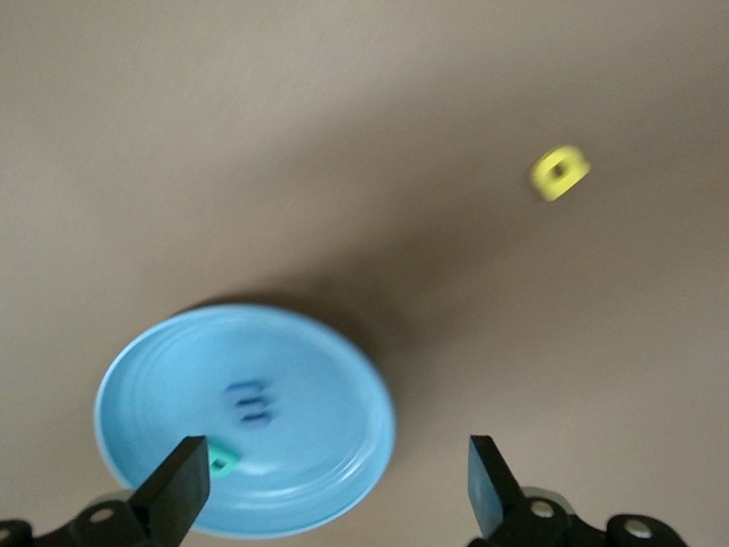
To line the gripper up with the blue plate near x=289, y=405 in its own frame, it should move 44 mm left and 39 mm down.
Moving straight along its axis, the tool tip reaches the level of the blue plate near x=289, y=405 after 141 mm.
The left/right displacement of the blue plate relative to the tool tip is 44 mm left.
